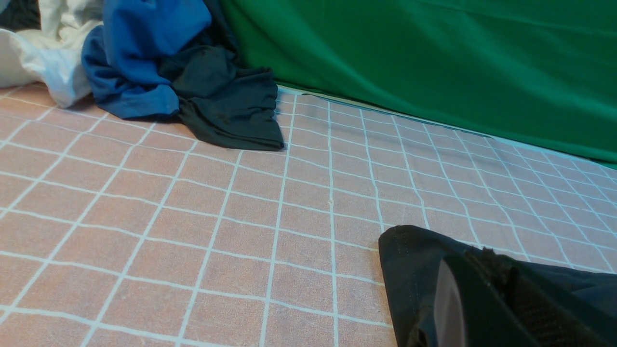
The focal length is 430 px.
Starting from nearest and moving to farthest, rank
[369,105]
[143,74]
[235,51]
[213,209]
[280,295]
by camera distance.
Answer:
[280,295], [213,209], [143,74], [235,51], [369,105]

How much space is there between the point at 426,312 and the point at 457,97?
435 mm

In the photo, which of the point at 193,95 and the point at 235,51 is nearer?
the point at 193,95

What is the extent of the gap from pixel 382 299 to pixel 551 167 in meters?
0.432

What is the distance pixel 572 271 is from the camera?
0.400 metres

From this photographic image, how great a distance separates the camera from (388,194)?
1.477 feet

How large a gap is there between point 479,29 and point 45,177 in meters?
0.553

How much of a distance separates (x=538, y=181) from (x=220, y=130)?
411 mm

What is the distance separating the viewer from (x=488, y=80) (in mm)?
639

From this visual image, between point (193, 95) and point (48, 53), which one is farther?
point (193, 95)

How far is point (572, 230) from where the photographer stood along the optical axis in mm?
482

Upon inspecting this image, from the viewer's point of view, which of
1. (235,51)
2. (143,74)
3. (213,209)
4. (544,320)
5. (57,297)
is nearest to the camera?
(544,320)

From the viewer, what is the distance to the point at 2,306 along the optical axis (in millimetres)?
243

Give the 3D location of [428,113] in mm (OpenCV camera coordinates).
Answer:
(180, -100, 664)

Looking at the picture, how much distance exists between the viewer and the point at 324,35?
611 millimetres

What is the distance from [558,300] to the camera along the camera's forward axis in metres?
0.096

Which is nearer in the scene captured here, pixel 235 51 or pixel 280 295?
pixel 280 295

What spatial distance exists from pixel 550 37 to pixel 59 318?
0.658 m

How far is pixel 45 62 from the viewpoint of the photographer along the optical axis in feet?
1.339

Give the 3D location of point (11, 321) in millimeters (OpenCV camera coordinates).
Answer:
(-163, 78, 237)

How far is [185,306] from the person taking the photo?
0.274 metres

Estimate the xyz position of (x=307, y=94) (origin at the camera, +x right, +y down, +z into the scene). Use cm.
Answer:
(-0.4, -12.2, 63.0)

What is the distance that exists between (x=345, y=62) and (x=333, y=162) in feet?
0.705
